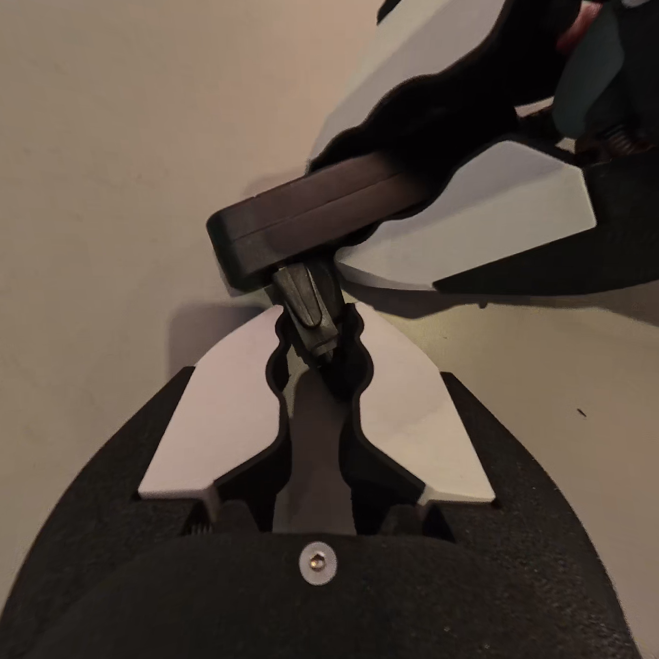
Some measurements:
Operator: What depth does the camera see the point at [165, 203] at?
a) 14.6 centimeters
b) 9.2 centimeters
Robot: a
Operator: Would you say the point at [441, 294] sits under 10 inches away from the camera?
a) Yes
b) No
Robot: a
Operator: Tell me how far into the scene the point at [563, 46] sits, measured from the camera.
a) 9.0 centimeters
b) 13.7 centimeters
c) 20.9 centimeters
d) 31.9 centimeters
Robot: a
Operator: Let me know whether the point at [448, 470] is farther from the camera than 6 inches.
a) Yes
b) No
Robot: b
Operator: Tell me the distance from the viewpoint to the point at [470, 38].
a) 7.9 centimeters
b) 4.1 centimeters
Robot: a
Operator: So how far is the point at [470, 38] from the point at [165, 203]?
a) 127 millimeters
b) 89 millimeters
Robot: a
